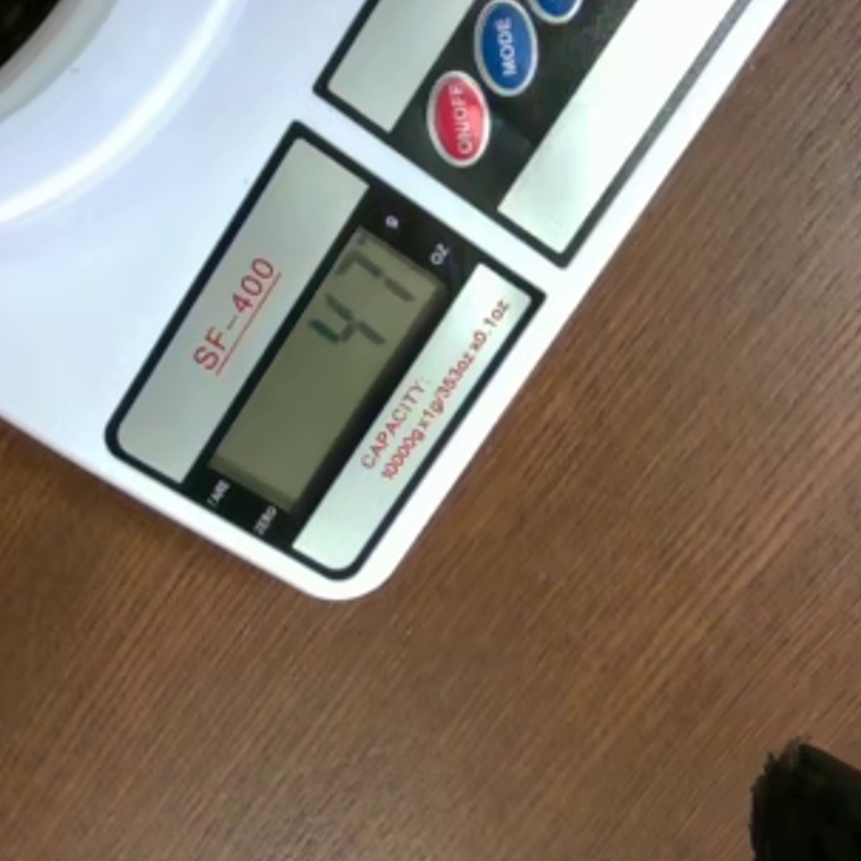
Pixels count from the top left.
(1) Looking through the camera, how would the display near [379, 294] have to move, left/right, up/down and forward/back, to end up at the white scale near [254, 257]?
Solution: left: 2.3 cm, up: 0.6 cm and back: 0.4 cm
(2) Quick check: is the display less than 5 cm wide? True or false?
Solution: true
